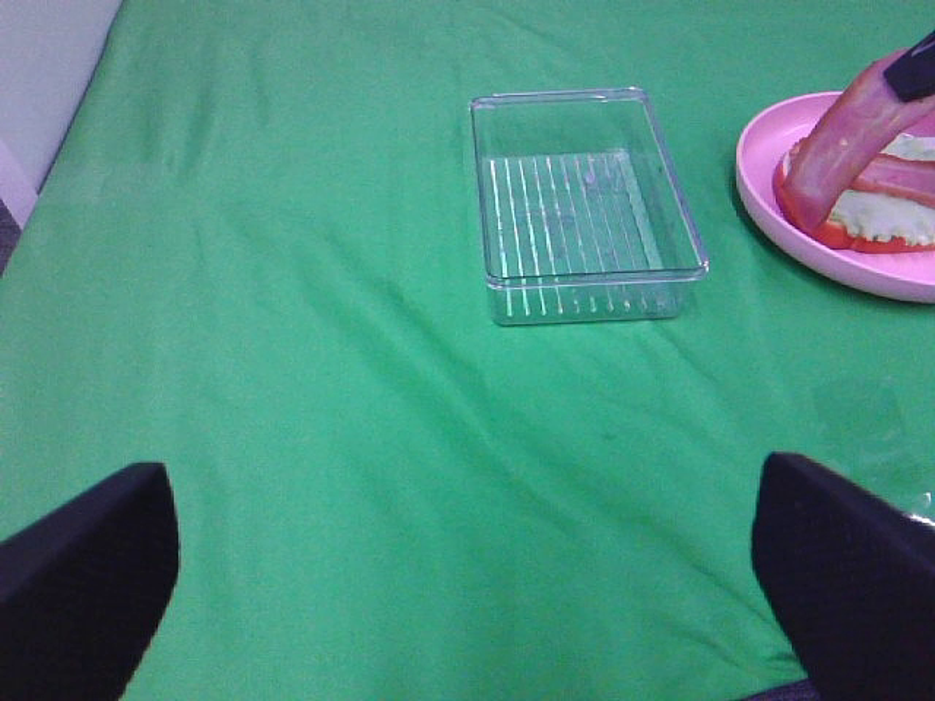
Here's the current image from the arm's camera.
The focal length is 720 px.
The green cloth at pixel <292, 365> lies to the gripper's left.
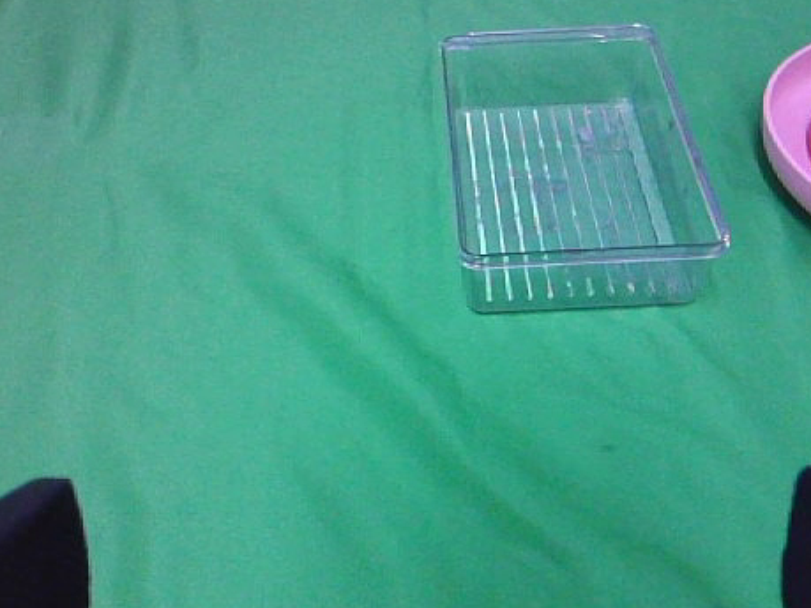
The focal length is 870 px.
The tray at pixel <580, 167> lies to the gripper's right.
